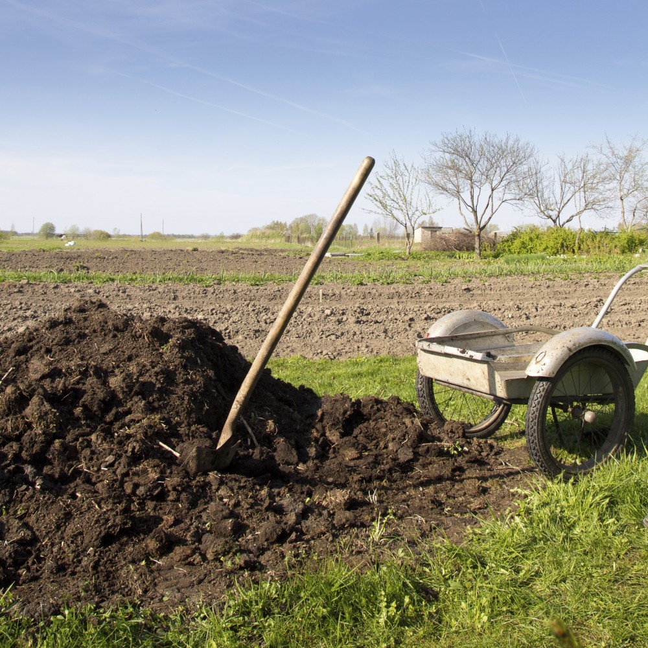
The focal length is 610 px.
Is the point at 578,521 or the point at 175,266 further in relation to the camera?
the point at 175,266

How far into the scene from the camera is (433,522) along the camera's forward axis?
329 cm

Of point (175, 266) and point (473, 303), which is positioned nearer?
point (473, 303)

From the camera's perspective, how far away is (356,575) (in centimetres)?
270

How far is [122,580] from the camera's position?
2.72 meters

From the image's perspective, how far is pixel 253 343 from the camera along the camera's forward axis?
8773 mm

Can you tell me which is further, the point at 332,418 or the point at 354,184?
the point at 332,418

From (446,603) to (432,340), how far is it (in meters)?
2.16

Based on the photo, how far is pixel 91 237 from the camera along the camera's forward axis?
54.5 metres

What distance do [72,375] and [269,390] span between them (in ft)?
4.67

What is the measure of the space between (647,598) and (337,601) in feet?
4.51

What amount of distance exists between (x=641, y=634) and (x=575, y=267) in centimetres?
1915

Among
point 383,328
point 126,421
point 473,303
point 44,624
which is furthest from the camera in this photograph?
point 473,303

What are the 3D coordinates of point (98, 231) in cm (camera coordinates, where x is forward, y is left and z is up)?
(5322, 1979, 811)

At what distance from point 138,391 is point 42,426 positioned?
0.59 metres

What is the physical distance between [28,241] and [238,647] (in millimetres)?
49970

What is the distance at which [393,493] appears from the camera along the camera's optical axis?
3.59 m

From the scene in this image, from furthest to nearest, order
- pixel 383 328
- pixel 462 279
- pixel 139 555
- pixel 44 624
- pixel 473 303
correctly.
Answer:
pixel 462 279 > pixel 473 303 > pixel 383 328 > pixel 139 555 > pixel 44 624

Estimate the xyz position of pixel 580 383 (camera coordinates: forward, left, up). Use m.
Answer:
(3.98, -1.68, -0.39)

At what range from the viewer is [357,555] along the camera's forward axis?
2.94 meters

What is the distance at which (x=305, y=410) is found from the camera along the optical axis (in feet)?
15.0

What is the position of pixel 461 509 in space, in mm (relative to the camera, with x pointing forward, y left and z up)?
(3494, -791, -1067)

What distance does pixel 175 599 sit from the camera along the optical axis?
8.51 ft
